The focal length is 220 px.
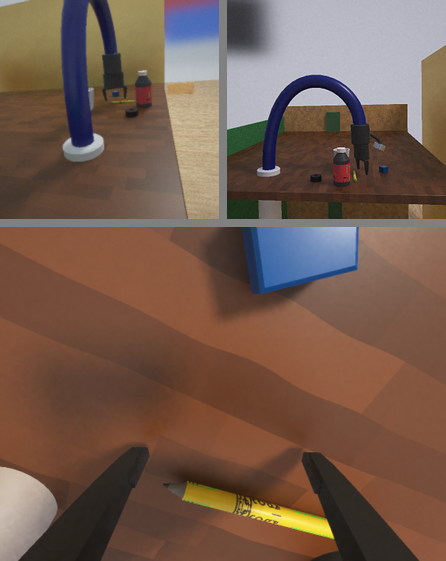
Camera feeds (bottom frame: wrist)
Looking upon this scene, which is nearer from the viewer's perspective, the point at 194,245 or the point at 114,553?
the point at 194,245

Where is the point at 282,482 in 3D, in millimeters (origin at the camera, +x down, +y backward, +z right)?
(48, -118, 32)

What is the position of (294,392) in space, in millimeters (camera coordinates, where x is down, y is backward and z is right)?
(-1, -95, 32)

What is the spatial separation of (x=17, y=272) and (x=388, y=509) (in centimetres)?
20.8

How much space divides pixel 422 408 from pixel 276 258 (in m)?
0.10

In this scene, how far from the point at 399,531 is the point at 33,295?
0.22 m

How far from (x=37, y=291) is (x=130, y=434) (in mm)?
68

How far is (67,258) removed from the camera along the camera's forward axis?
75 mm

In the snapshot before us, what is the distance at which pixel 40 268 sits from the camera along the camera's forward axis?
77 millimetres

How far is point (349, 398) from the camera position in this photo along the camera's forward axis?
0.314ft

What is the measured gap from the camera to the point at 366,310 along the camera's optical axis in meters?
0.08

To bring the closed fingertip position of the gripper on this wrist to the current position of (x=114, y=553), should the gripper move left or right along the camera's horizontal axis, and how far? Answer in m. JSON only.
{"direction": "left", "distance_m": 0.076}

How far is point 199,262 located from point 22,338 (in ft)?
0.26

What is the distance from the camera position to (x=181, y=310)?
3.22 inches

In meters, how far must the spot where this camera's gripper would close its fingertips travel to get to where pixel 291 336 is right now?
0.06

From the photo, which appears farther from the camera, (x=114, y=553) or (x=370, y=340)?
(x=114, y=553)

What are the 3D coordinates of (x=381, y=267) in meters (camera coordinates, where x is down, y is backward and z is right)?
(-0.044, -0.074, 0.055)

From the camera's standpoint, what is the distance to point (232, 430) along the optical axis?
0.10 meters

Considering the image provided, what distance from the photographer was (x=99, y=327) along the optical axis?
0.279ft

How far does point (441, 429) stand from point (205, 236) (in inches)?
5.20

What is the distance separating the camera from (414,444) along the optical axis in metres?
0.11

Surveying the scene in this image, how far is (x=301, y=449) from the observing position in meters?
0.11

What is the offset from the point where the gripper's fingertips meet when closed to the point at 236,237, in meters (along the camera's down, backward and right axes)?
(-0.080, 0.030, 0.003)

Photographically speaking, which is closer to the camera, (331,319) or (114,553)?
(331,319)
